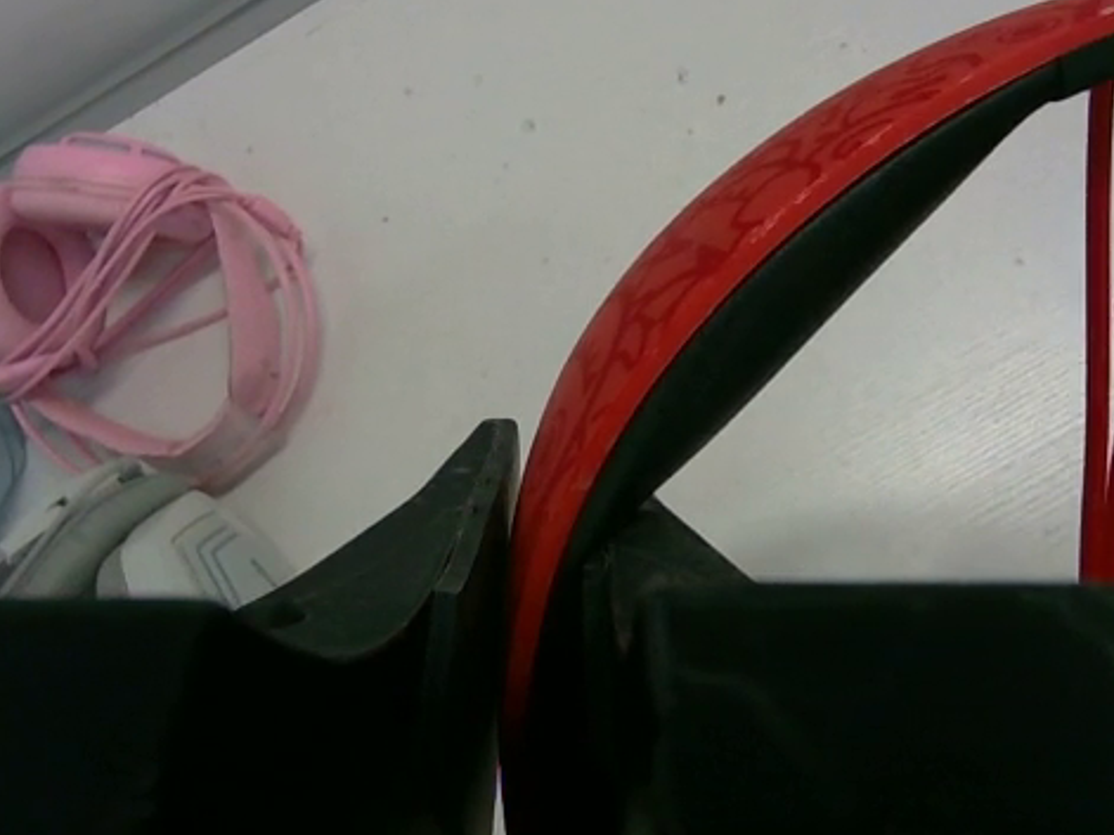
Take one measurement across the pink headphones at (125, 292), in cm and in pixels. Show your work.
True size ≈ 17.3 cm
Endpoints: (49, 453), (186, 165)
Size in the image = √((186 − 49)² + (453 − 165)²) = 319 px
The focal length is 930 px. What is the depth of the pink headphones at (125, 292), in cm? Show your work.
Depth = focal length × true size / size in the image = 930 × 17.3 / 319 = 50.4 cm
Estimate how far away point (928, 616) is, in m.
0.04
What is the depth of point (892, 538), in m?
0.42
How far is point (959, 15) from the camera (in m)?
0.48
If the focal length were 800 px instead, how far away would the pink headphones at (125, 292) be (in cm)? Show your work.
Depth = focal length × true size / size in the image = 800 × 17.3 / 319 = 43.4 cm
